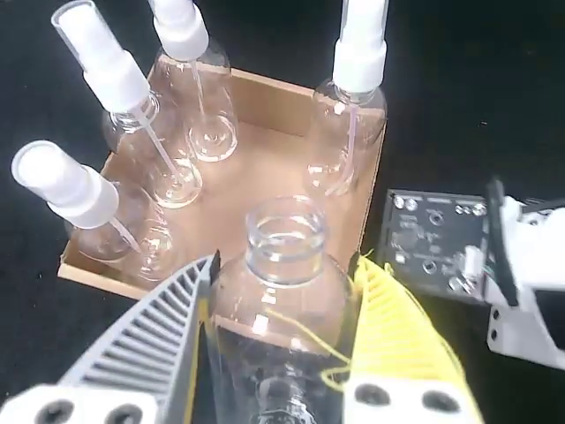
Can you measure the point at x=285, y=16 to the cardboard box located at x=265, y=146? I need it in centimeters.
14.5 cm.

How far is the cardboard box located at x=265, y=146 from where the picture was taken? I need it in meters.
0.325 m.

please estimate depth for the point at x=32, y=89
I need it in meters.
0.355 m.

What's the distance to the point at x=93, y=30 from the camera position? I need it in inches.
7.1 in.

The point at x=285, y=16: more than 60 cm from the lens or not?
No.

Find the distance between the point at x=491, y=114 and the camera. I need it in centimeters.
34.2 cm.

